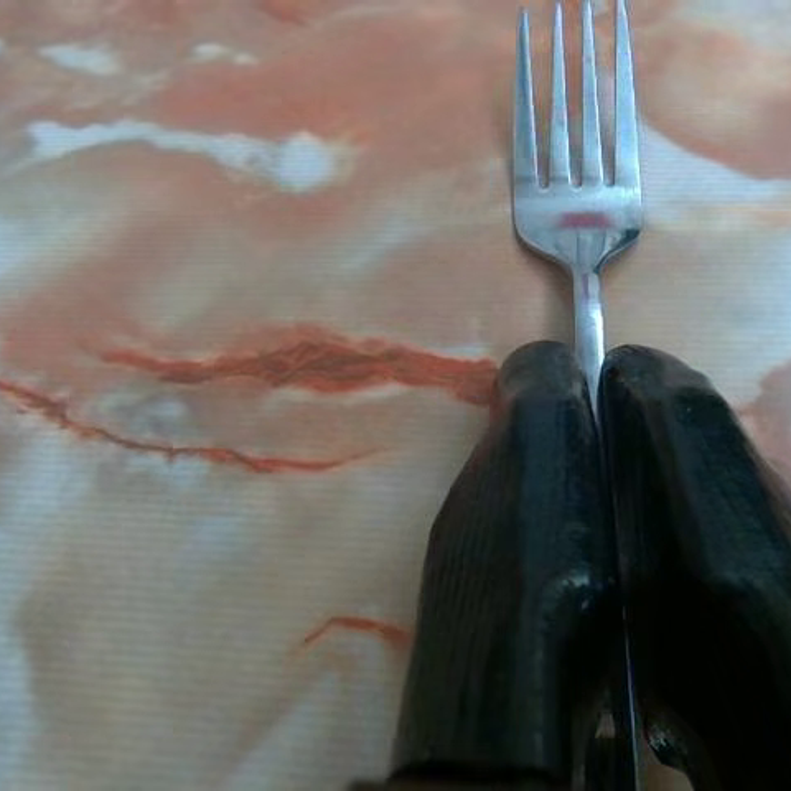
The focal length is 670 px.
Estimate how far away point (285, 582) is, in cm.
9.6
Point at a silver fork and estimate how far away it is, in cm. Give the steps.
Position in the image: (575, 223)
Opposite edges: (513, 203), (640, 203)
Size in pixels = 640 - 513 = 127 px
True size ≈ 2.5 cm
Distance = focal length × true size / size in pixels = 670 × 2.5 / 127 = 13.2 cm
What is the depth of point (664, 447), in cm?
7.0
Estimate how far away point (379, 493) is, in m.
0.101
